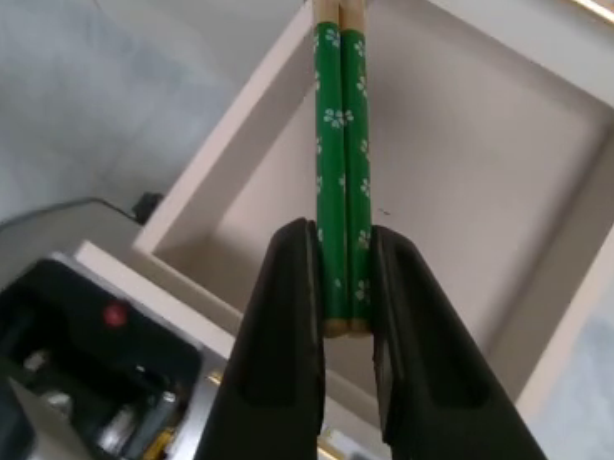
> Figure out the depth difference between the spot at 604,320 and the closer spot at 186,22
[mm] Roughly is fine.
133 mm
> Estimate how far from the lens the spot at 119,62 is. [mm] Roughly is fine.
1083 mm
> Who is nearer to the camera, the spot at 578,414 or the spot at 496,14?
the spot at 496,14
> Is the spot at 511,69 less than 1400 mm away from where the picture was taken? Answer yes or no.
yes
> How far away does the spot at 409,44 sit from the point where this was shot? [mm] Roughly is fine.
666 mm
